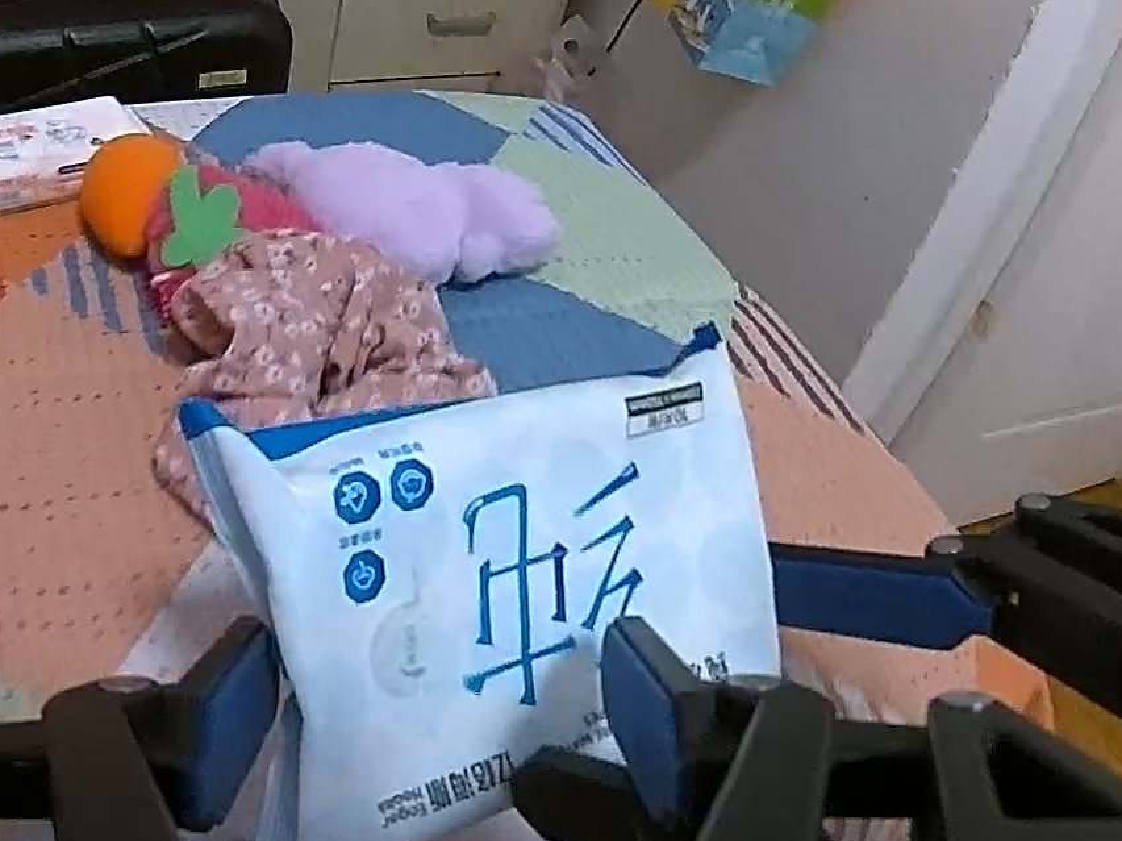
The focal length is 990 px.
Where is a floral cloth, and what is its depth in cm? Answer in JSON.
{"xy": [318, 321], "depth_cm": 29.5}
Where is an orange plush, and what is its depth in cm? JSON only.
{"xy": [134, 190], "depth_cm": 33.7}
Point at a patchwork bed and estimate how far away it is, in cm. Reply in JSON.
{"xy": [3, 492], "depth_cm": 26.7}
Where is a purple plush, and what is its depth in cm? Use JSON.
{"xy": [424, 209], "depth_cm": 35.0}
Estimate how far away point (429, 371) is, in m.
0.305
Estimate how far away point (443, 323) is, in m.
0.329
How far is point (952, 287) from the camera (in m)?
0.910
